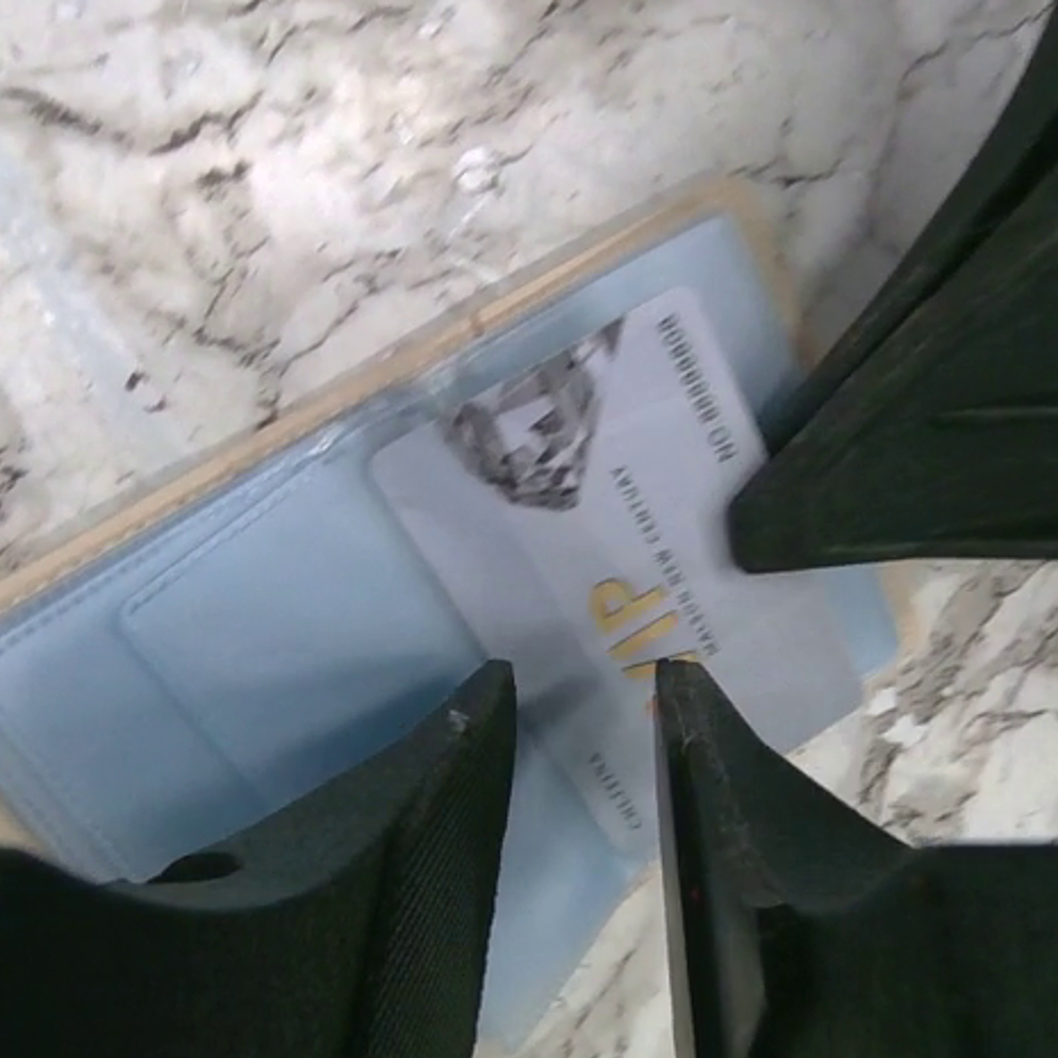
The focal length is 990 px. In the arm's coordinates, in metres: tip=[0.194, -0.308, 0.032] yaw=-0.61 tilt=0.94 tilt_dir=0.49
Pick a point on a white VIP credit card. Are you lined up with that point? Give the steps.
White VIP credit card: pixel (560, 490)
Where the gripper would land, going straight down: (544, 667)
Offset right in the image ≈ 0.000 m
Offset up in the image ≈ 0.028 m
Image right, in the arm's axes = (cos(yaw), sin(yaw)) = (cos(-0.61), sin(-0.61)) = (0.820, -0.573)
Image up, in the arm's axes = (-sin(yaw), cos(yaw)) = (0.573, 0.820)
Move = offset right × image right + offset up × image up = 0.000 × (0.820, -0.573) + 0.028 × (0.573, 0.820) = (0.016, 0.023) m
New position = tip + move = (0.194, -0.308) + (0.016, 0.023) = (0.210, -0.285) m
Length of the move = √(0.016² + 0.023²) = 0.028 m
Lined up (within 0.02 m)? 0.028 ≥ 0.02, so no
